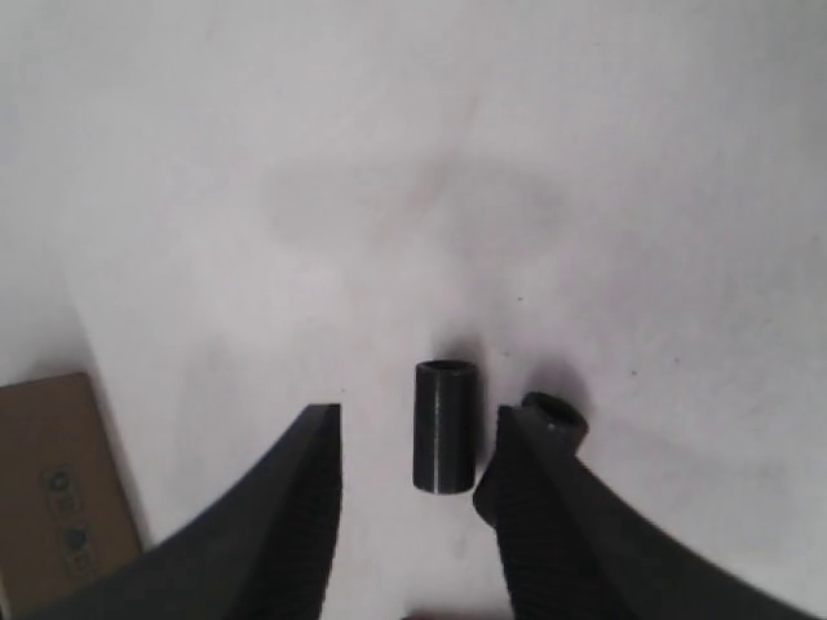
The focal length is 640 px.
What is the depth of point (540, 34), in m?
0.165
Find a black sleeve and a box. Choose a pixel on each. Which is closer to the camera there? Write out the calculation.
Black sleeve: at (447, 425), depth ≈ 17.1 cm
Box: at (58, 491), depth ≈ 23.6 cm
Comparison: 17.1 < 23.6
Closer to the camera: black sleeve
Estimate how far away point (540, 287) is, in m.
0.169
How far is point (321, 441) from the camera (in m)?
0.099
